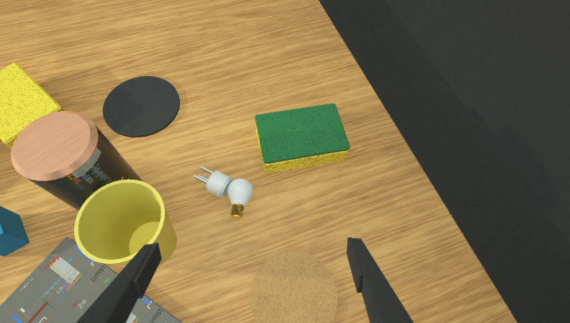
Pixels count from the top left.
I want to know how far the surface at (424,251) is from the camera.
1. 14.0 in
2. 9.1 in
1. 14.0 in
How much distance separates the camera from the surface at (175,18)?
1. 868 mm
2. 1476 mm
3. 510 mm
3. 510 mm
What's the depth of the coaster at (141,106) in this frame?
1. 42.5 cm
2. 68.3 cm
1. 42.5 cm
